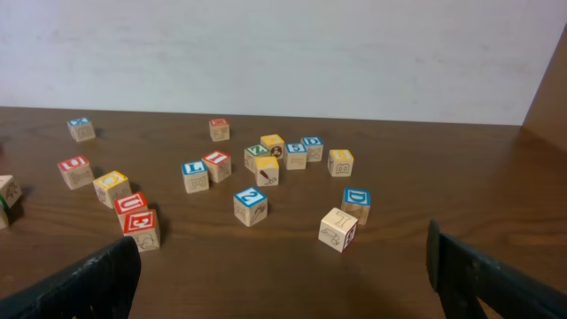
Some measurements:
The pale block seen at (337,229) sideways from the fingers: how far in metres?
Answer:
The sideways correction needed to align the end effector with the pale block seen at (337,229) is 0.059 meters right.
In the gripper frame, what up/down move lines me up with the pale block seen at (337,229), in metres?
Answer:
The up/down offset of the pale block seen at (337,229) from the tool axis, in the gripper frame, is 0.123 meters down.
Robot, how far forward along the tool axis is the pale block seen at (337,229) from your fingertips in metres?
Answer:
In the gripper's forward direction, the gap from the tips to the pale block seen at (337,229) measures 0.173 meters.
